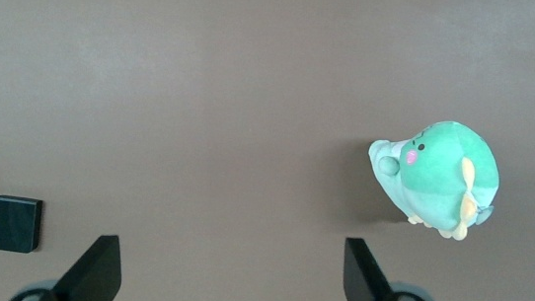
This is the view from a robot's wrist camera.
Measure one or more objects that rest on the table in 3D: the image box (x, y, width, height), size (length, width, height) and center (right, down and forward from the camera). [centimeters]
1. turquoise plush toy: [369, 121, 130, 119], [11.5, 10.9, 18.9], [20.4, 2.5, 50.2] cm

